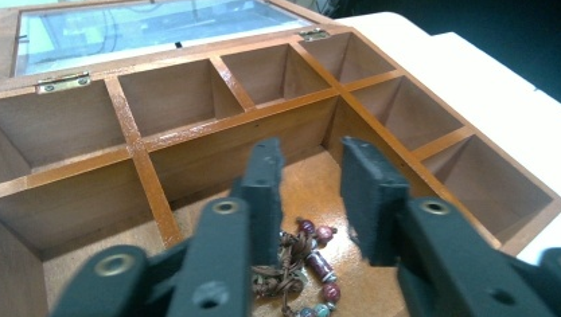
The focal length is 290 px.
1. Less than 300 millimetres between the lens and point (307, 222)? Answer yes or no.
Yes
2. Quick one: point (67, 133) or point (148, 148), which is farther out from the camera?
Point (67, 133) is the farther one.
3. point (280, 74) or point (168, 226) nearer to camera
I'd say point (168, 226).
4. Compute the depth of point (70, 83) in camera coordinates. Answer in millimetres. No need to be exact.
162 millimetres.
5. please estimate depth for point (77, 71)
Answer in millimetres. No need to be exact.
169 millimetres.
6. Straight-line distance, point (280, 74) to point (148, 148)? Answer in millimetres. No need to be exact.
130 millimetres
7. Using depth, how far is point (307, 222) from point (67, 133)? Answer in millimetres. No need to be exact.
I'd say 156 millimetres.
